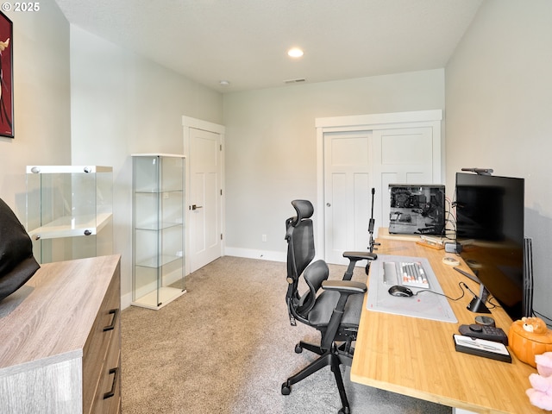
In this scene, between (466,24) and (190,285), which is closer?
(466,24)

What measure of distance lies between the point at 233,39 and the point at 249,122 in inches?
70.7

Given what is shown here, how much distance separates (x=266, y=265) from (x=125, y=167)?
7.68ft

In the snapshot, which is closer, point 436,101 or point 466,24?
point 466,24

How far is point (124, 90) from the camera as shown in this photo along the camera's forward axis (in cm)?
300

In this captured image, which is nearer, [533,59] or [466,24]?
[533,59]

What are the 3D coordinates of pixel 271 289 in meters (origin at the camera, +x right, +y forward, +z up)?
(-0.06, 3.47, -0.98)

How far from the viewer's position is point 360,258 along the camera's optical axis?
198cm

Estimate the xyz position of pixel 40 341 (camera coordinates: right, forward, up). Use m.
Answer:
(-0.57, 0.70, -0.33)

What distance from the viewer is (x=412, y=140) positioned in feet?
12.4

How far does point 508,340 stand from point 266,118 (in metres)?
4.03

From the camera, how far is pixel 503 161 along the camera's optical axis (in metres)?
1.86

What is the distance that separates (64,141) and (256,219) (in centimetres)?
274

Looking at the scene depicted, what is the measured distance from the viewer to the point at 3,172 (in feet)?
5.63

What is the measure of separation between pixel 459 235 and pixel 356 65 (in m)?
2.43

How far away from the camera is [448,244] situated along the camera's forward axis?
2197 millimetres

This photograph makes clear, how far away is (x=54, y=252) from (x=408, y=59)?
3997 millimetres

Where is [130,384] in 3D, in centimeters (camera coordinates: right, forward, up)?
(-94, 189, -115)

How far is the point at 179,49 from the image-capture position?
3025 mm

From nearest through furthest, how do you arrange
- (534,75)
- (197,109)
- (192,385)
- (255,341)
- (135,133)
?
(534,75) < (192,385) < (255,341) < (135,133) < (197,109)

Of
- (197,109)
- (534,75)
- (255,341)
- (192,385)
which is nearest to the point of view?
(534,75)

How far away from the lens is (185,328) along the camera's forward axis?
2594 mm

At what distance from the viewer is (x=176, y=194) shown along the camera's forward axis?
3.44m
